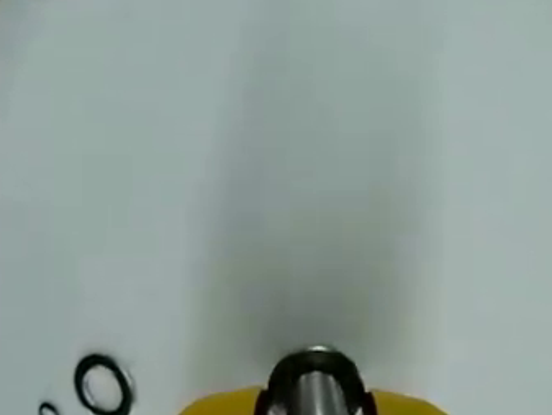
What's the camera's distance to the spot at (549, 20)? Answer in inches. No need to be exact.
The depth is 6 in.
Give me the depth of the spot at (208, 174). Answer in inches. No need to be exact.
Its depth is about 6 in.
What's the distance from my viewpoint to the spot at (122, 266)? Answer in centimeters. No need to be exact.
Roughly 14 cm from the viewpoint.
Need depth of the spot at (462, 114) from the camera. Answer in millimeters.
I'd say 146 mm.
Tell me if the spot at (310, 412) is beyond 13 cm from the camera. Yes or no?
No.
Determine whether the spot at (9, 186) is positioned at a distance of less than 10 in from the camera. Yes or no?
Yes.
